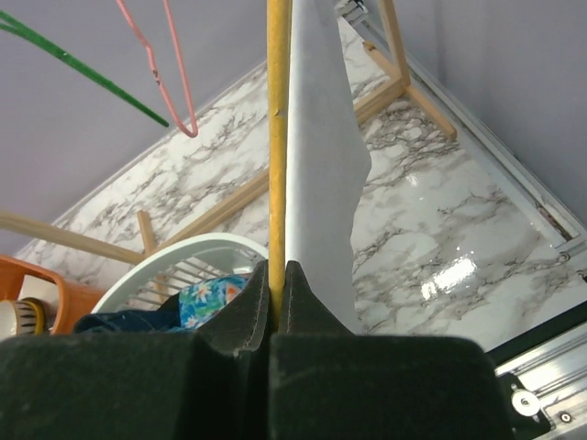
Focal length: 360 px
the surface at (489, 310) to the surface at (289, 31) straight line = 490 millimeters
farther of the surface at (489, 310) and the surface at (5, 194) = the surface at (5, 194)
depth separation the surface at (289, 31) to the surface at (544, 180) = 420 millimeters
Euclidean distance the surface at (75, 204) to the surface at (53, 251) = 130 millimeters
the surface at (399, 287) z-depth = 538 millimeters
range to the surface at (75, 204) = 937 millimeters
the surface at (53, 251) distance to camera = 907 millimeters
